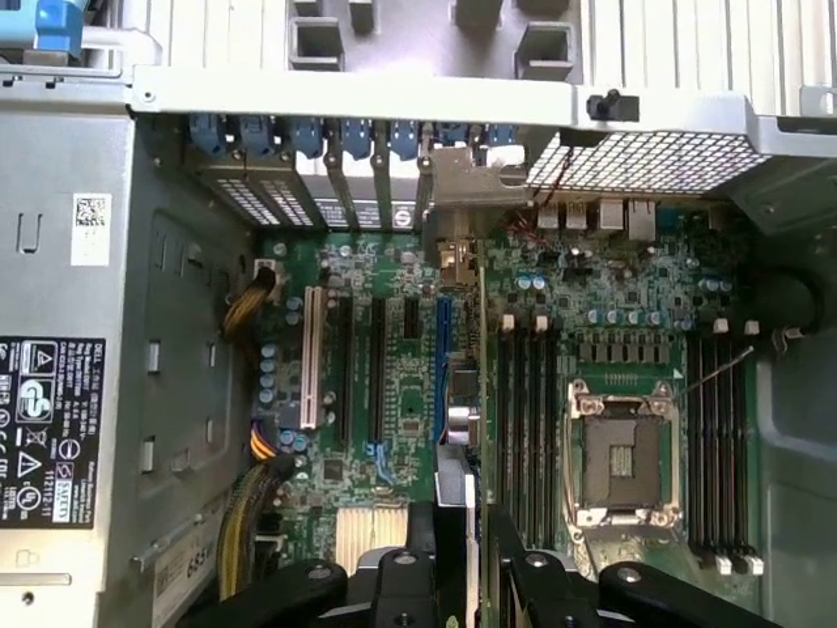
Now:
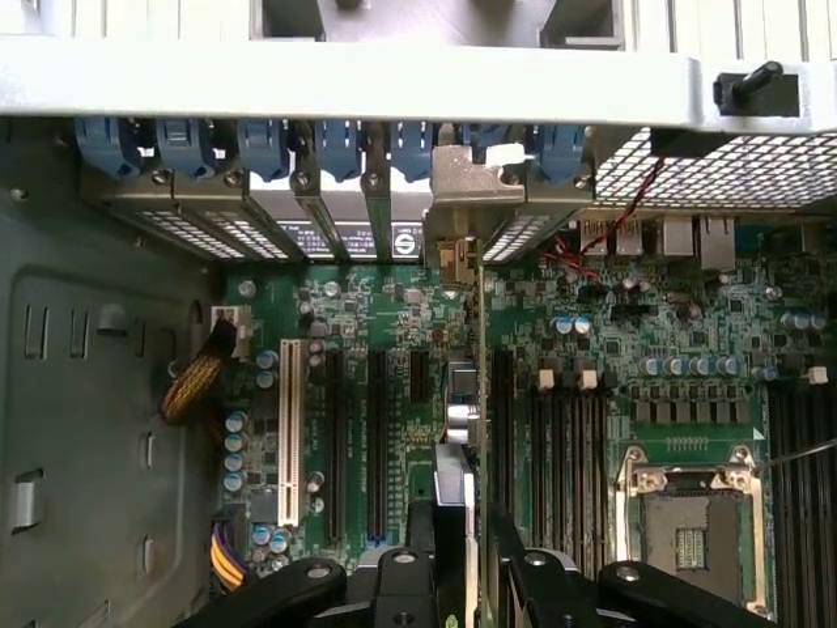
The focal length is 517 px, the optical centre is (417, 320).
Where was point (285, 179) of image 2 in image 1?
[320, 158]
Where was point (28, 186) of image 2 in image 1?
[162, 157]
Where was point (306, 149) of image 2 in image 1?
[334, 139]
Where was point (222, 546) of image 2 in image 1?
[260, 435]
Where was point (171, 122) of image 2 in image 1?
[250, 117]
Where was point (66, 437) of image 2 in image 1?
[171, 325]
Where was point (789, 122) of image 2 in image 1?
[631, 124]
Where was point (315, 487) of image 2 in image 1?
[329, 401]
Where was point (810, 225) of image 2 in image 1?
[715, 208]
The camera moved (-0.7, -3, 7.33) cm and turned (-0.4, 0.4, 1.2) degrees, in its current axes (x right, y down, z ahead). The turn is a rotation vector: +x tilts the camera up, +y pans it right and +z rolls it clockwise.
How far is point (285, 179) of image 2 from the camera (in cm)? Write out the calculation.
Match in image 1: (320, 158)
Lens distortion: small
Without the rotation = (320, 158) rotated by (0.4, -0.4, -1.2) degrees = (313, 156)
Shift in x = 313 - 285 = 28 px
Pixels from centre = 313 - 417 = -104 px
Depth = (focal length × move right - pixels from centre × move ahead) / shift = (517 × (-0.7) - (-104) × 7.33) / 28 = (-361.9 - (-762.32)) / 28 = 400.42 / 28 = 14.3 cm
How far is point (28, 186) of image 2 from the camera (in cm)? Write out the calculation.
Match in image 1: (162, 157)
Lens distortion: small
Without the rotation = (162, 157) rotated by (0.4, -0.4, -1.2) degrees = (154, 158)
Shift in x = 154 - 28 = 126 px
Pixels from centre = 154 - 417 = -263 px
Depth = (focal length × move right - pixels from centre × move ahead) / shift = (517 × (-0.7) - (-263) × 7.33) / 126 = (-361.9 - (-1927.79)) / 126 = 1565.89 / 126 = 12.4 cm
